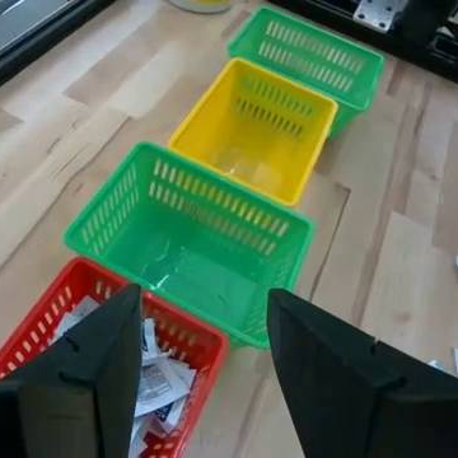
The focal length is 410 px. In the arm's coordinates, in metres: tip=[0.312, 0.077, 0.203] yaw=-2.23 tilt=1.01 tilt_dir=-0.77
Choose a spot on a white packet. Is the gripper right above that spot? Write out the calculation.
White packet: at (162, 387)
Going straight down, the gripper lands at: (143, 435)
Error right in the picture: about 0.009 m
Error up in the picture: about 0.023 m
Picture right, in the arm's axes = (cos(yaw), sin(yaw)) = (cos(-2.23), sin(-2.23)) = (-0.612, -0.790)
Picture up, in the arm's axes = (-sin(yaw), cos(yaw)) = (0.790, -0.612)
Move = error right * picture right + error up * picture up = 0.009 * (-0.612, -0.790) + 0.023 * (0.790, -0.612) = (0.013, -0.021) m
New position = tip + move = (0.312, 0.077) + (0.013, -0.021) = (0.325, 0.056) m
Length of the move = sqrt(0.013^2 + (-0.021)^2) = 0.025 m
Lined up (within 0.02 m)? 0.025 >= 0.02, so no
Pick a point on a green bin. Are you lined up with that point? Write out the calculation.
Green bin: at (176, 228)
Going straight down, the gripper lands at: (143, 435)
Error right in the picture: about 0.024 m
Error up in the picture: about 0.168 m
Picture right, in the arm's axes = (cos(yaw), sin(yaw)) = (cos(-2.23), sin(-2.23)) = (-0.612, -0.790)
Picture up, in the arm's axes = (-sin(yaw), cos(yaw)) = (0.790, -0.612)
Move = error right * picture right + error up * picture up = 0.024 * (-0.612, -0.790) + 0.168 * (0.790, -0.612) = (0.118, -0.122) m
New position = tip + move = (0.312, 0.077) + (0.118, -0.122) = (0.430, -0.045) m
Length of the move = sqrt(0.118^2 + (-0.122)^2) = 0.170 m
Lined up (within 0.02 m)? 0.170 >= 0.02, so no
